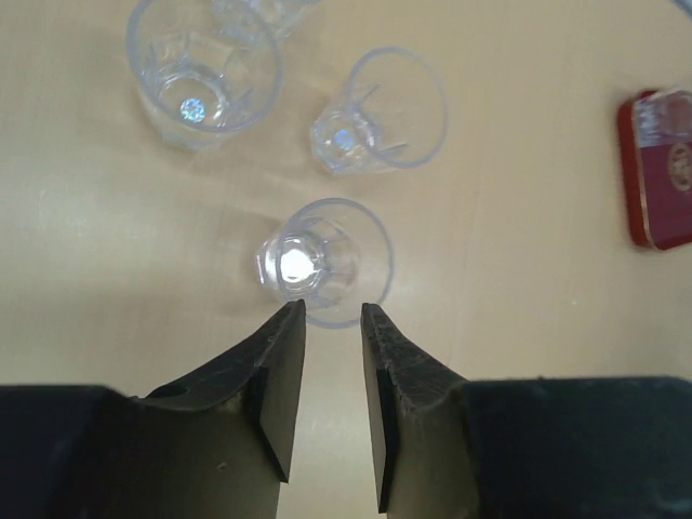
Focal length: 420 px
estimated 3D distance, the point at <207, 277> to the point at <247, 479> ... 0.187 m
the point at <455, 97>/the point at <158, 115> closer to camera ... The point at <158, 115>
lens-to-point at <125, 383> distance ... 0.224 m
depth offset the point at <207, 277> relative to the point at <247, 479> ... 0.173 m
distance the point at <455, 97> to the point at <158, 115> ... 0.217 m
